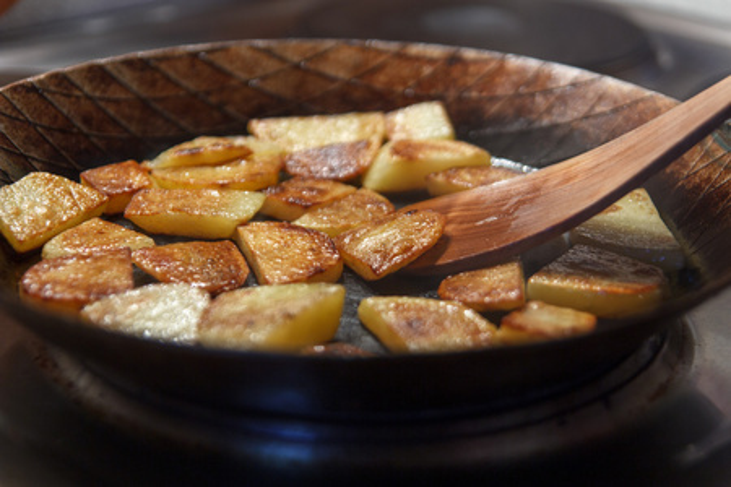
### What depth would a depth sensor at the camera report for the point at x=528, y=400 in inches? Leave out the unit.
12.8

### the depth at the fried potato slice near x=273, y=317 in inches? Leave out the unit.
12.3

### What's the camera depth reading for the point at x=497, y=413 in inches? Leave out the unit.
12.7

### I'd like the distance from the camera to the point at x=575, y=181. Answer in inches. Leave out the unit.
15.0

